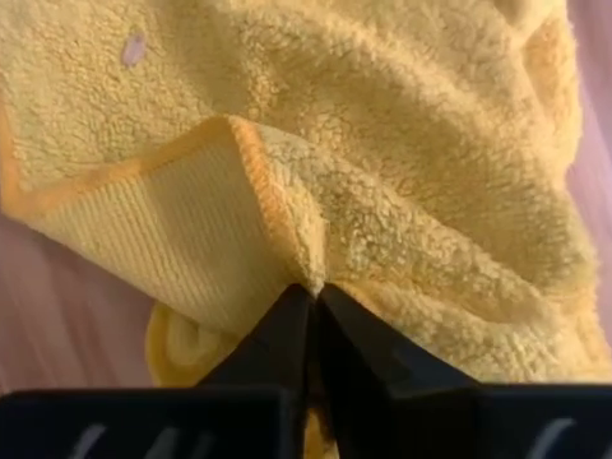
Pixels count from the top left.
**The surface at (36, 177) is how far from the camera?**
approx. 0.111 m

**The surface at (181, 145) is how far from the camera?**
approx. 0.112 m

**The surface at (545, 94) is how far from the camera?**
approx. 0.127 m

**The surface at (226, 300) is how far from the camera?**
approx. 0.110 m

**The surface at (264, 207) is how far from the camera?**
approx. 0.107 m

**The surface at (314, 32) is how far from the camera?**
approx. 0.112 m

